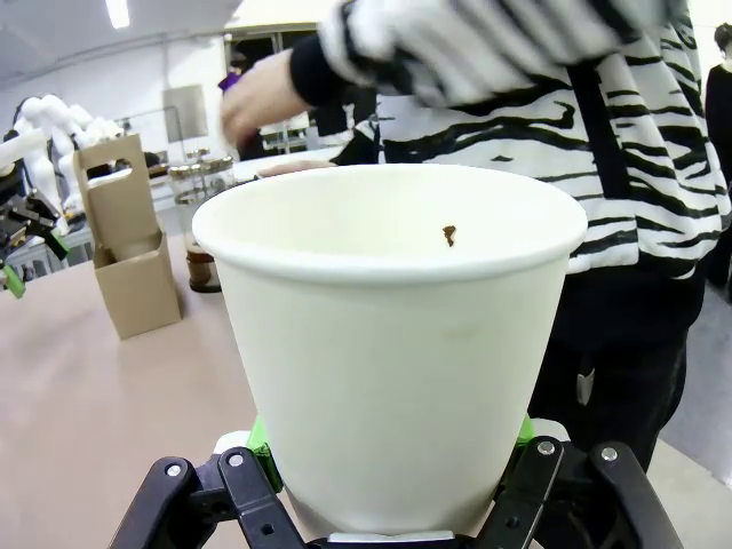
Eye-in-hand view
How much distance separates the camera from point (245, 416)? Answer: 0.303 meters
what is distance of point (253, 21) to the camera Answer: 5.052 meters
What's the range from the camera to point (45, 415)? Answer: 0.300 meters
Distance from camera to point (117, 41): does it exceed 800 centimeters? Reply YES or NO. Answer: NO
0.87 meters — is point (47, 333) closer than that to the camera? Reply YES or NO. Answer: YES
